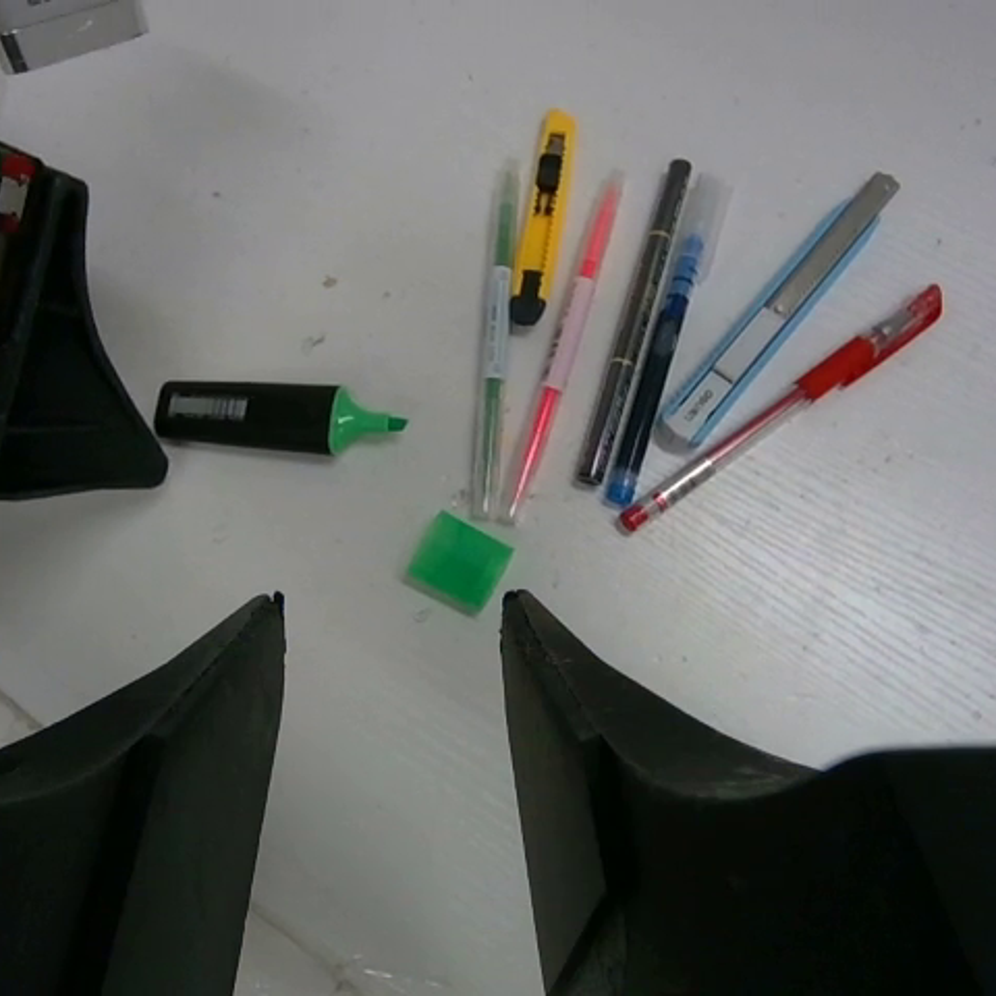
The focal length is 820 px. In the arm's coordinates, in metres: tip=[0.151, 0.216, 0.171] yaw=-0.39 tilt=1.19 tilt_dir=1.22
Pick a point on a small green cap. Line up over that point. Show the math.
Small green cap: at (461, 561)
Spot straight below the gripper: (457, 689)
Gap right in the image ~ 0.004 m
Gap up in the image ~ 0.044 m
Image right, in the arm's axes = (cos(yaw), sin(yaw)) = (cos(-0.39), sin(-0.39)) = (0.925, -0.380)
Image up, in the arm's axes = (-sin(yaw), cos(yaw)) = (0.380, 0.925)
Move = gap right * image right + gap up * image up = 0.004 * (0.925, -0.380) + 0.044 * (0.380, 0.925) = (0.020, 0.039) m
New position = tip + move = (0.151, 0.216) + (0.020, 0.039) = (0.171, 0.255) m
Distance to move = sqrt(0.020**2 + 0.039**2) = 0.044 m
Lined up before the move (within 0.02 m)? 0.044 >= 0.02, so no
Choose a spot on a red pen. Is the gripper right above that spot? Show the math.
Red pen: at (895, 333)
Spot straight below the gripper: (457, 689)
Gap right in the image ~ 0.167 m
Gap up in the image ~ 0.125 m
Image right, in the arm's axes = (cos(yaw), sin(yaw)) = (cos(-0.39), sin(-0.39)) = (0.925, -0.380)
Image up, in the arm's axes = (-sin(yaw), cos(yaw)) = (0.380, 0.925)
Move = gap right * image right + gap up * image up = 0.167 * (0.925, -0.380) + 0.125 * (0.380, 0.925) = (0.202, 0.052) m
New position = tip + move = (0.151, 0.216) + (0.202, 0.052) = (0.353, 0.268) m
Distance to move = sqrt(0.202**2 + 0.052**2) = 0.209 m
Lined up (within 0.02 m)? 0.209 >= 0.02, so no
